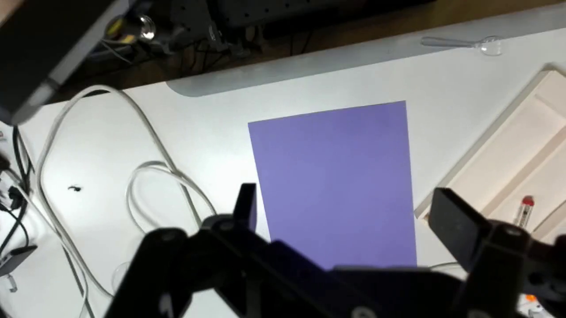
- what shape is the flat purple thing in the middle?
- square
- distance from camera to the spot at pixel 273,214 (mm)?
- ~595 mm.
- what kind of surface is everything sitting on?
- it's a plain white tabletop.
- Give the depth of the spot seen at 525,213 relative to the camera. In mm, please.
- ~538 mm.
- Find the distance between the spot at pixel 251,177 and the camera. In mm, please.
- ~574 mm.
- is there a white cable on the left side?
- yes, there is
